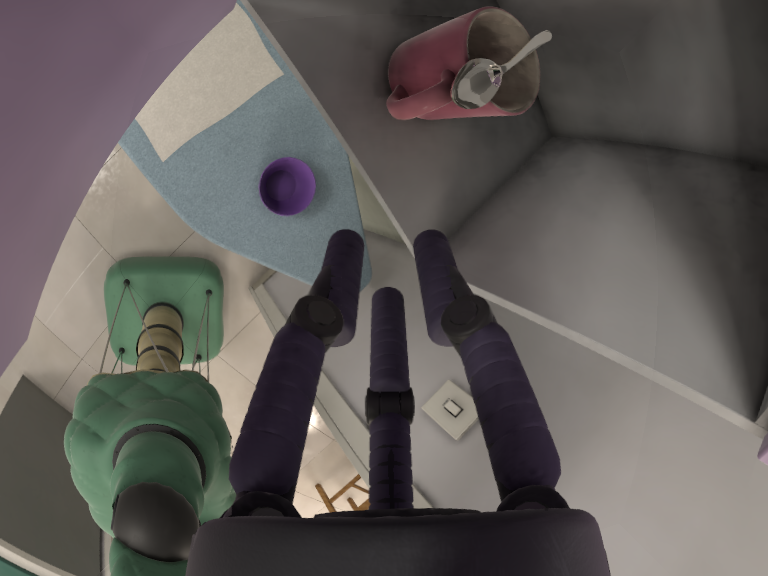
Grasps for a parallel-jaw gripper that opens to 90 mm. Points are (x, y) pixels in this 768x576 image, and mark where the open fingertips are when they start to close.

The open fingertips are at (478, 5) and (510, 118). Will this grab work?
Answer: Yes

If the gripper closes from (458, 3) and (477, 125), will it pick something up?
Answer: Yes

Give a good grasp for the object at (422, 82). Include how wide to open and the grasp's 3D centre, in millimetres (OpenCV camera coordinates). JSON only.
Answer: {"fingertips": [[473, 6], [493, 124]], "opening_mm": 90, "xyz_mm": [70, -156, 201]}

